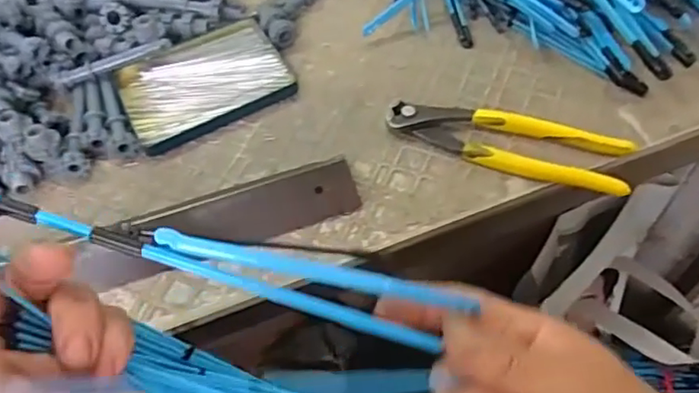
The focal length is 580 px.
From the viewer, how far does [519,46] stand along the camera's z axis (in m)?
0.47

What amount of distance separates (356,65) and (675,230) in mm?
608

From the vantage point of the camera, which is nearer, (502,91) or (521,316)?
(521,316)

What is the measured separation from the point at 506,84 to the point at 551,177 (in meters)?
0.10

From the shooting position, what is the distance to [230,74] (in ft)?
1.59

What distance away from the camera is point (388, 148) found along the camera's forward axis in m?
0.42

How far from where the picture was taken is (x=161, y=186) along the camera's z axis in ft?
1.39

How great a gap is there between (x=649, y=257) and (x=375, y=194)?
675 mm

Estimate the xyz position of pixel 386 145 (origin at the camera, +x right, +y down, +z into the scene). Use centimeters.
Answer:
(2.7, -3.7, 42.2)

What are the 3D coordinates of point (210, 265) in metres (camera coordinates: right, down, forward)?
(-0.059, 0.029, 0.246)

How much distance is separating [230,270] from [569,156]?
0.26 meters

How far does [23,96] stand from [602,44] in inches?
17.21

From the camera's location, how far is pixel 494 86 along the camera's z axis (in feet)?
1.47

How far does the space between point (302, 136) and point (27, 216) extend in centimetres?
23.5

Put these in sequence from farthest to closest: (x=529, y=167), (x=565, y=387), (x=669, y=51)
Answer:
(x=669, y=51)
(x=529, y=167)
(x=565, y=387)

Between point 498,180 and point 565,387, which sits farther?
point 498,180

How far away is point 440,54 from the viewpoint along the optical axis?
47.0 cm

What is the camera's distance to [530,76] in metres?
0.45

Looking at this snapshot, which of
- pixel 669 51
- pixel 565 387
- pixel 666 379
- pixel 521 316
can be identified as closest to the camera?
pixel 565 387

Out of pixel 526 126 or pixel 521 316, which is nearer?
pixel 521 316

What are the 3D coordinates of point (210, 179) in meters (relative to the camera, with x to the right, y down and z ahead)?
(-0.100, -0.012, 0.419)

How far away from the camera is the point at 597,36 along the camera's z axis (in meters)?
0.44

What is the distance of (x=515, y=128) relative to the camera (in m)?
0.41
